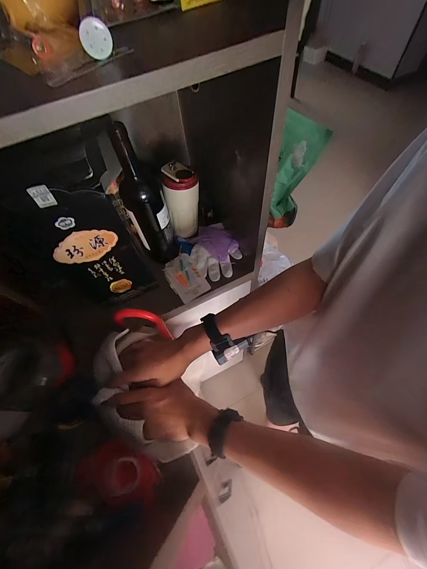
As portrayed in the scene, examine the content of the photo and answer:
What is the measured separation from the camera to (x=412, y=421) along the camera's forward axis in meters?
0.262

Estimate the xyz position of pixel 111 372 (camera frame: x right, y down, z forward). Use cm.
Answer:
(-17.9, 15.5, 43.3)

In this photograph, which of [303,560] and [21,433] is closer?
[21,433]

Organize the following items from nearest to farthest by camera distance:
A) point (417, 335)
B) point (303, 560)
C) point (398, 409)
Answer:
point (417, 335) → point (398, 409) → point (303, 560)

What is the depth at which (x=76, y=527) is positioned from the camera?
0.322m

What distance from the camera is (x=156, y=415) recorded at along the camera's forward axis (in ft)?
1.302

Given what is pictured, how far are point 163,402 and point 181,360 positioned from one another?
72 mm

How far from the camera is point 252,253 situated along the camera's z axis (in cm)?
57.8

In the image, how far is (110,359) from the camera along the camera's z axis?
0.440 metres

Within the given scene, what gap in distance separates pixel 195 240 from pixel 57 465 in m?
0.479

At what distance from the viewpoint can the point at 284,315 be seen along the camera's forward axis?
385 mm

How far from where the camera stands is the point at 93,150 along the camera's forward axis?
344mm

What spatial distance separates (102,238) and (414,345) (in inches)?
16.26

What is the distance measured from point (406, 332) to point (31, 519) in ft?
1.668

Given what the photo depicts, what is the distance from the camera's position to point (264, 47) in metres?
0.215

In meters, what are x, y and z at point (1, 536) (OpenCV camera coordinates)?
(-0.261, 0.311, 0.302)

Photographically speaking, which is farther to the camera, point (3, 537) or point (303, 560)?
point (303, 560)

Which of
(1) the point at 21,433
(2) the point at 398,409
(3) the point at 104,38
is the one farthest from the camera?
(1) the point at 21,433

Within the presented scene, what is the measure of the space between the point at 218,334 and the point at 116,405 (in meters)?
0.207

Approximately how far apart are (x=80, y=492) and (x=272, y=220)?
52.1cm

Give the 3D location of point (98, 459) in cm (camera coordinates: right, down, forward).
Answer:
(-18.3, 27.8, 39.0)

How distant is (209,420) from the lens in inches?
15.35
